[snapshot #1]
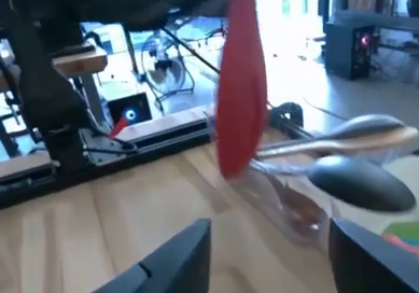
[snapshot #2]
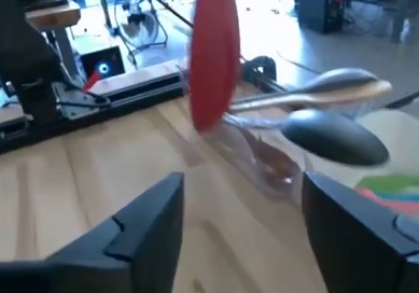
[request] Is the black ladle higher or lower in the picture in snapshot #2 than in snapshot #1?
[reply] Higher.
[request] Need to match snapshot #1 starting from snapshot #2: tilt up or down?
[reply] Up.
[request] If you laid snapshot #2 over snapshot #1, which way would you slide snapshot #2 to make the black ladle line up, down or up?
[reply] Down.
